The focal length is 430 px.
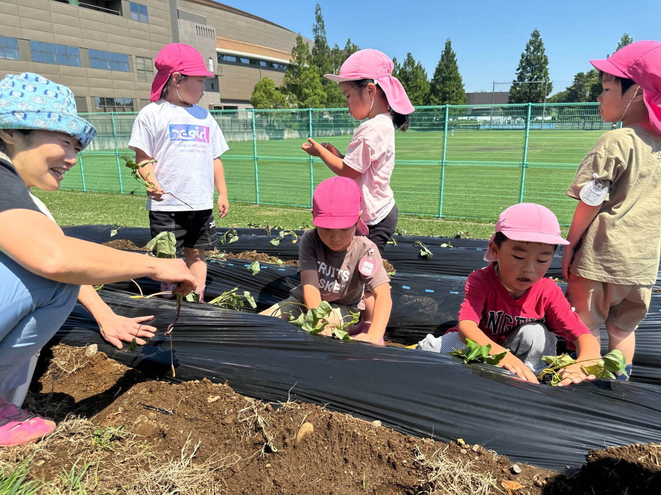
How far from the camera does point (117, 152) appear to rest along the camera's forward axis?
11.9 metres

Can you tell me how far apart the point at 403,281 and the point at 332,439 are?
1834mm

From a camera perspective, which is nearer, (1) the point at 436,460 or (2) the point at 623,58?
(1) the point at 436,460

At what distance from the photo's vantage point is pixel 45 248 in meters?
1.25

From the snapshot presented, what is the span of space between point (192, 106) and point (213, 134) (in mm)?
240

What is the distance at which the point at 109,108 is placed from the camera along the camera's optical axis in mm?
32469

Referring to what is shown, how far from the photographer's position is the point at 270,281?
3.18 m

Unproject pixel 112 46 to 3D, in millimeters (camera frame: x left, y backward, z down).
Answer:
(16500, -32656, -15185)

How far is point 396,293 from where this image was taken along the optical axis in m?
2.98

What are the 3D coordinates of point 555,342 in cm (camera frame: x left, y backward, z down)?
(-106, -204, 45)

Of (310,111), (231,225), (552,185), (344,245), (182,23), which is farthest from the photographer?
(182,23)

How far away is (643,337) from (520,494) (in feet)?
5.43

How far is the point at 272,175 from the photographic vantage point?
13.6m

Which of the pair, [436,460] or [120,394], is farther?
[120,394]

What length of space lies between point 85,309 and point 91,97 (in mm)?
34804

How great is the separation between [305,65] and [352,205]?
44.9 m

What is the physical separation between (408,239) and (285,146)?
7414 millimetres

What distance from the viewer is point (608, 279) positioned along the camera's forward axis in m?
2.04

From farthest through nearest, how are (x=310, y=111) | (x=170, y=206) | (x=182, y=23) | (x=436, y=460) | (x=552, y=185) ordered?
(x=182, y=23) → (x=552, y=185) → (x=310, y=111) → (x=170, y=206) → (x=436, y=460)

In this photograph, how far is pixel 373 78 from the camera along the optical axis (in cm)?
269

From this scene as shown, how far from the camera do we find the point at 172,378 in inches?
69.6

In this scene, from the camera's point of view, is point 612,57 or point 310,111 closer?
point 612,57

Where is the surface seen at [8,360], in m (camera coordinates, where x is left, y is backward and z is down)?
(1.08, -1.45, 0.38)
